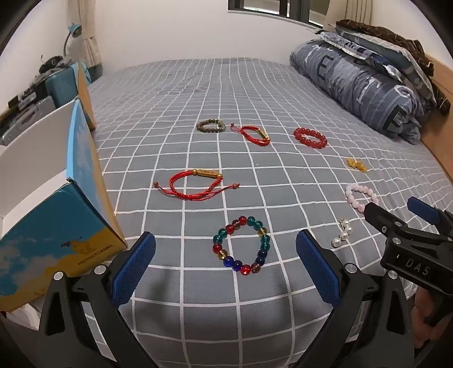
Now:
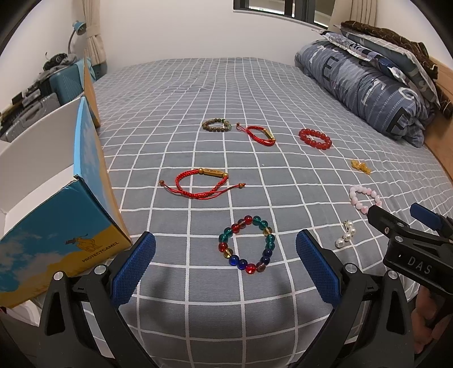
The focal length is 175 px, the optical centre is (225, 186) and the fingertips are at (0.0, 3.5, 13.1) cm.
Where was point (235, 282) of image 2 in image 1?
[230, 283]
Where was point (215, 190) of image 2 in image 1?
[209, 191]
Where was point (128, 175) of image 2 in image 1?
[122, 177]
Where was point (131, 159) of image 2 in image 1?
[125, 161]
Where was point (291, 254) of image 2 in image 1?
[287, 254]
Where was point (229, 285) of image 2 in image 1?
[224, 287]
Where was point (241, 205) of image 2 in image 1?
[235, 205]
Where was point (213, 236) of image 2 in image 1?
[207, 237]
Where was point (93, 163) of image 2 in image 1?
[86, 166]
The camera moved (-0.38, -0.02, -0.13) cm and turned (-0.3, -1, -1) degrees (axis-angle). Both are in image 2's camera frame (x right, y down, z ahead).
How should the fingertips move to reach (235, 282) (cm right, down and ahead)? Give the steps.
In image 1: (230, 283)
Lens distortion: too large to triangulate
Estimated depth ≈ 14.5 cm
Right of the camera ≈ 1.0 cm
Down from the camera ≈ 9.0 cm
Offset = (right, down, depth) - fingertips = (1.0, 9.0, 14.5) - (0.0, 3.5, 13.1) = (1.0, 5.5, 1.4) cm
Would closing now pinch that exact spot? no
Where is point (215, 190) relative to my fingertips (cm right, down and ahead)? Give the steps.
In image 1: (209, 191)
Lens distortion: small
With the camera's turn undone = (209, 191) rotated by (0.3, 1, 1) degrees = (212, 190)
Parallax in x = 212 - 215 = -3 px, too small to triangulate
Estimated depth ≈ 22.5 cm
Right of the camera = (x - centre x) × depth / focal length = (215 - 225) × 22.5 / 175 = -1.3 cm
Down from the camera = (y - centre y) × depth / focal length = (190 - 186) × 22.5 / 175 = 0.5 cm
Offset = (right, down, depth) - fingertips = (-1.3, 0.5, 22.5) - (0.0, 3.5, 13.1) = (-1.3, -3.0, 9.4) cm
Would closing now pinch that exact spot? no
